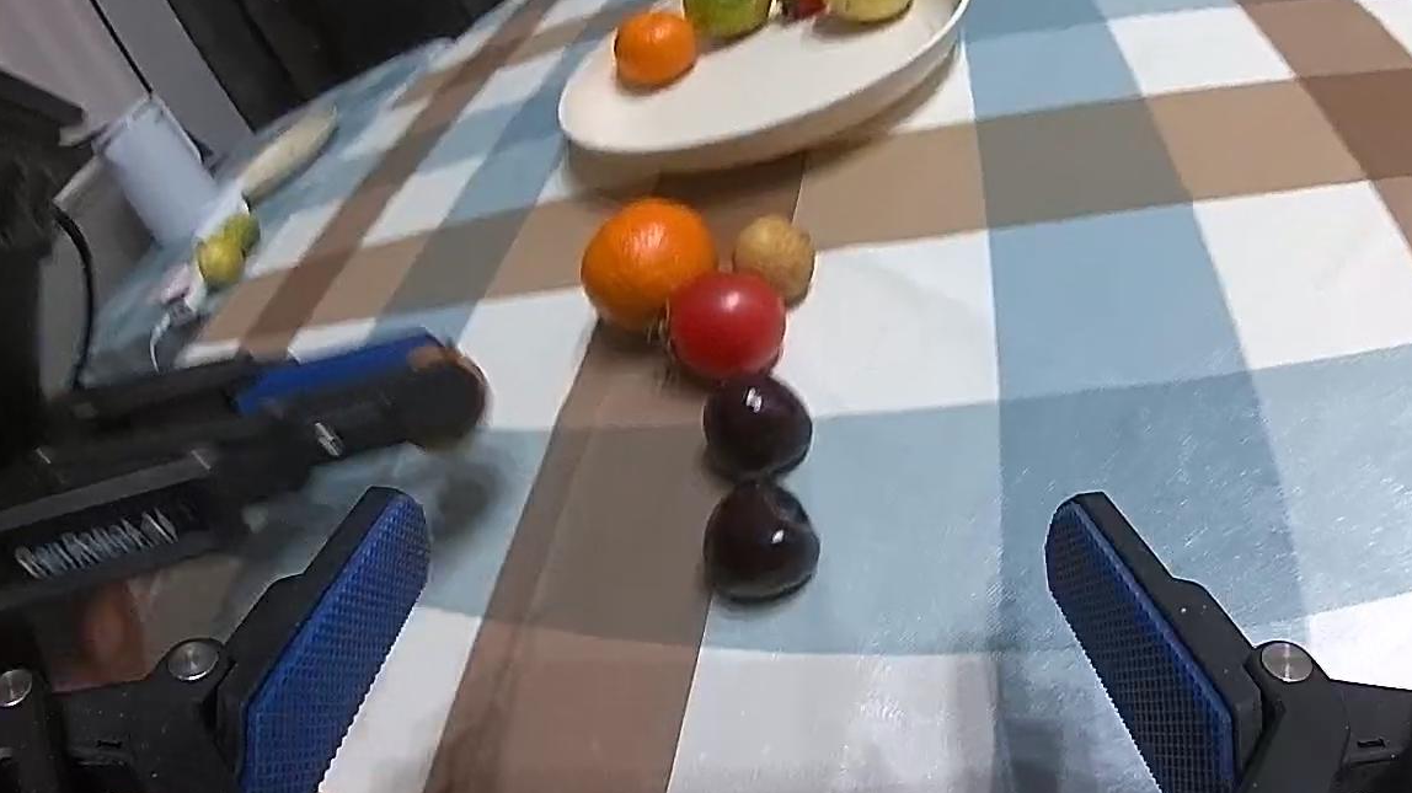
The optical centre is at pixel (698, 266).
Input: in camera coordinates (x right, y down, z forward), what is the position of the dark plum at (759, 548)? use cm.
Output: (0.5, 5.3, 15.3)
